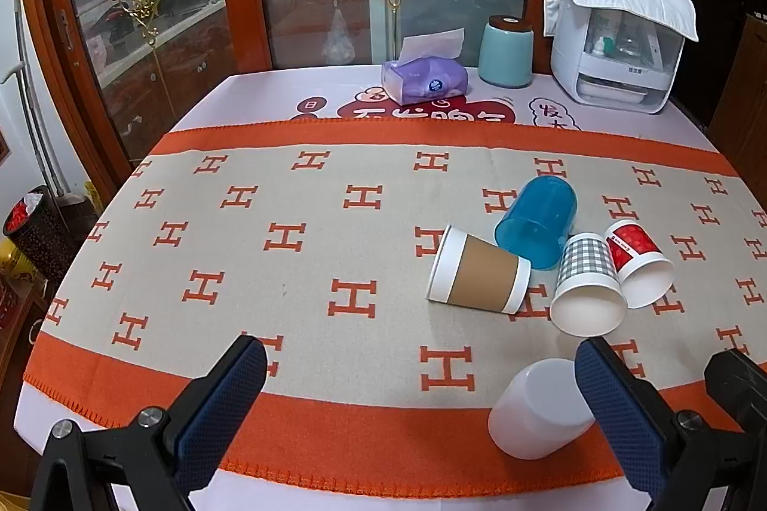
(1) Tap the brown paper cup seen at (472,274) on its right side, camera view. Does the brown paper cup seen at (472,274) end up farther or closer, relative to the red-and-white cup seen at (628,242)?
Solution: farther
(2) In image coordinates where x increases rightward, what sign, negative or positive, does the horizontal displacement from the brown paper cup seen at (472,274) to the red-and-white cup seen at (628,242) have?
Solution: positive
